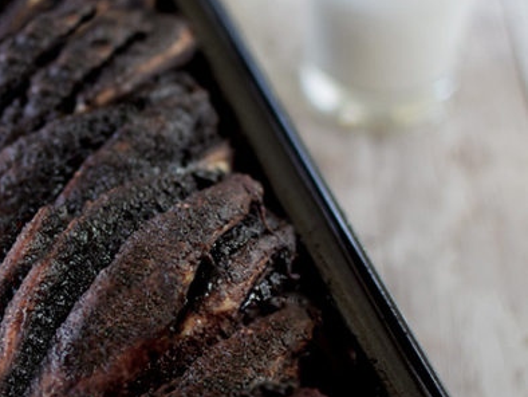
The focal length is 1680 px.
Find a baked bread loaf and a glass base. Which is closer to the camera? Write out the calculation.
Baked bread loaf: pixel (89, 252), depth ≈ 45.5 cm
Glass base: pixel (373, 102), depth ≈ 62.0 cm
Compare the depths: 45.5 < 62.0
Answer: baked bread loaf
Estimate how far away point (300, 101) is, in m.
0.634
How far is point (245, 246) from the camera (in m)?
0.459
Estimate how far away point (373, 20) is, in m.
0.598
